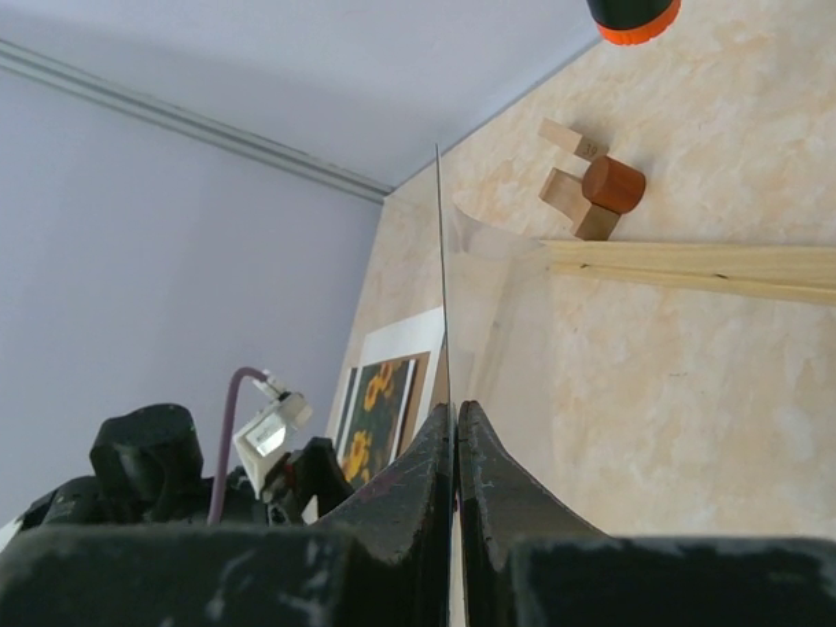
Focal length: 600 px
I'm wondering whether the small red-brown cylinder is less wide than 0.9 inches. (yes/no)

No.

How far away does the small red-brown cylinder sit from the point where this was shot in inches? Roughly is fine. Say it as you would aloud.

Fifteen inches.

